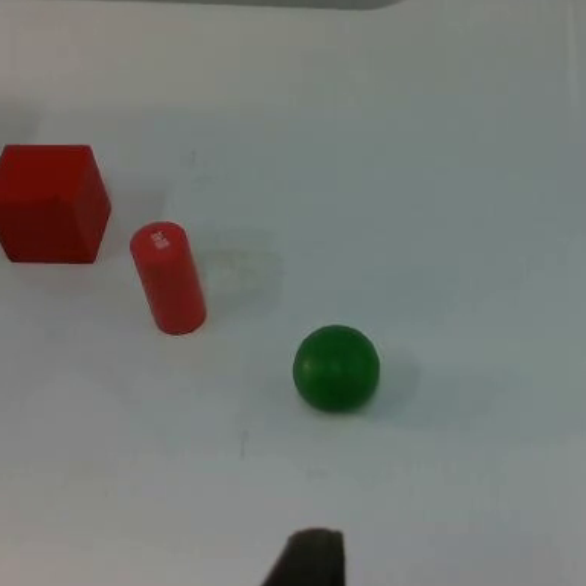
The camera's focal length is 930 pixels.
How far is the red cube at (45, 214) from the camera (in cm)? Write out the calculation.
True size ≈ 6.6 cm
Edge pixels: (45, 145), (45, 261)
Size in pixels = 261 - 145 = 116 px
Depth = focal length * true size / size in pixels = 930 * 6.6 / 116 = 52.9 cm
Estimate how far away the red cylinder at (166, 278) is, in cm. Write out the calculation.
True size ≈ 2.7 cm
Edge pixels: (144, 286), (195, 269)
Size in pixels = sqrt((195 - 144)^2 + (286 - 269)^2) = 54 px
Depth = focal length * true size / size in pixels = 930 * 2.7 / 54 = 46.5 cm
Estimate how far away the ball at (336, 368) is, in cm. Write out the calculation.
True size ≈ 4.3 cm
Edge pixels: (336, 325), (336, 411)
Size in pixels = 411 - 325 = 86 px
Depth = focal length * true size / size in pixels = 930 * 4.3 / 86 = 46.5 cm
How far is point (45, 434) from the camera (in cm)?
47.1
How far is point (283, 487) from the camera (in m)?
0.448
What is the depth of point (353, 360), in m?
0.459
